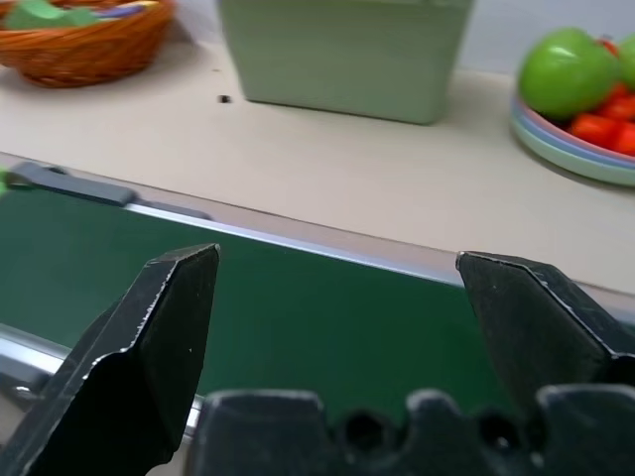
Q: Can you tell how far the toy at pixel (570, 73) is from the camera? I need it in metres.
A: Close to 0.311 m.
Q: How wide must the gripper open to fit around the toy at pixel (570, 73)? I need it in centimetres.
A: Something like 7.1 cm.
